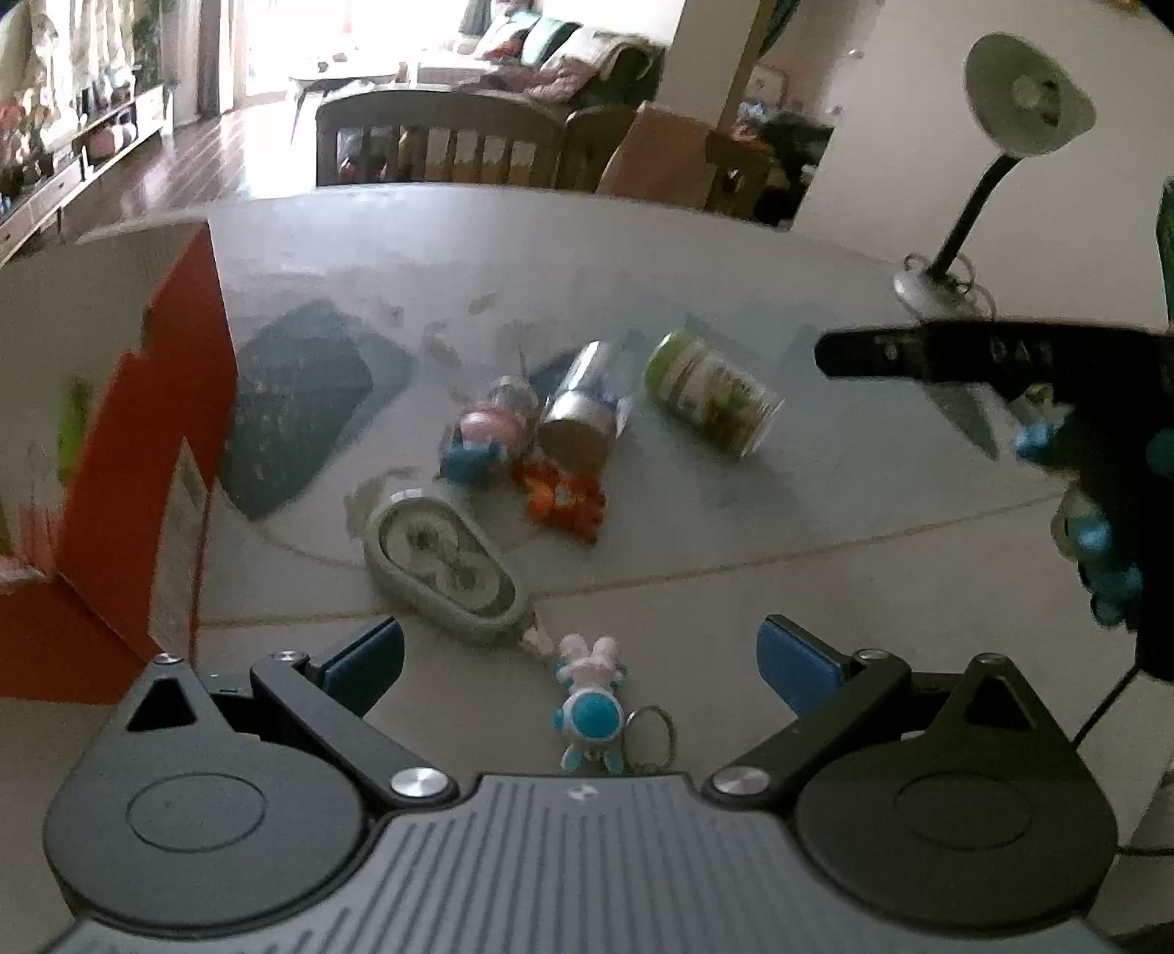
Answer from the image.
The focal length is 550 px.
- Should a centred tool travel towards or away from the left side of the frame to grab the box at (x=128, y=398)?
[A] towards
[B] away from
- A
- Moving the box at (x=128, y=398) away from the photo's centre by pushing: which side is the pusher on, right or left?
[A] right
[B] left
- A
